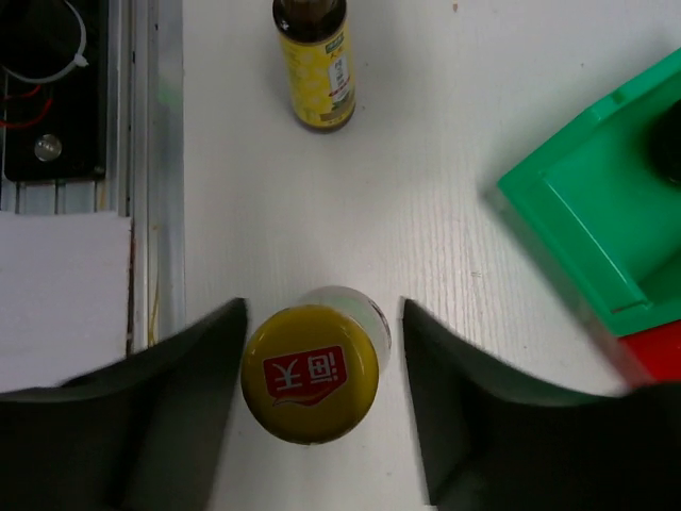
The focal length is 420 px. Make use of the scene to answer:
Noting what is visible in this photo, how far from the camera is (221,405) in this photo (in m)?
0.113

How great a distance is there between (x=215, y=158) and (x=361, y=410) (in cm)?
25.1

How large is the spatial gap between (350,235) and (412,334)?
0.173m

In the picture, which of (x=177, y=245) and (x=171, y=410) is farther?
(x=177, y=245)

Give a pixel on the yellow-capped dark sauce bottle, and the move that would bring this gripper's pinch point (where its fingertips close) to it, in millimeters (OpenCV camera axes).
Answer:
[310,373], offset (-1, 9, -53)

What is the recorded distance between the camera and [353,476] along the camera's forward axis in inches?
10.67

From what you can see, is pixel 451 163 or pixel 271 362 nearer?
pixel 271 362

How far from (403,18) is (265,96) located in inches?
4.64

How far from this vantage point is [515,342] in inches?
10.88

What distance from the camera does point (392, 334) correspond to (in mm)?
281

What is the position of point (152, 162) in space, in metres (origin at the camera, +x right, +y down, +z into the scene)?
(-0.139, -0.074, 0.307)

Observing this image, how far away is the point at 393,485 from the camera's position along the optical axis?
269 mm

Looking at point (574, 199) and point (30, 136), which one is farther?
point (30, 136)

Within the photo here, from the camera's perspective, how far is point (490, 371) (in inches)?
3.35

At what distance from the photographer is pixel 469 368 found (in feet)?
0.280

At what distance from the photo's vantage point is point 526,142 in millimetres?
292

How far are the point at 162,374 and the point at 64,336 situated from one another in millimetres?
262

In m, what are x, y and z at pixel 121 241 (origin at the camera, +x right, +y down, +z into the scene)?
(-0.155, -0.015, 0.293)
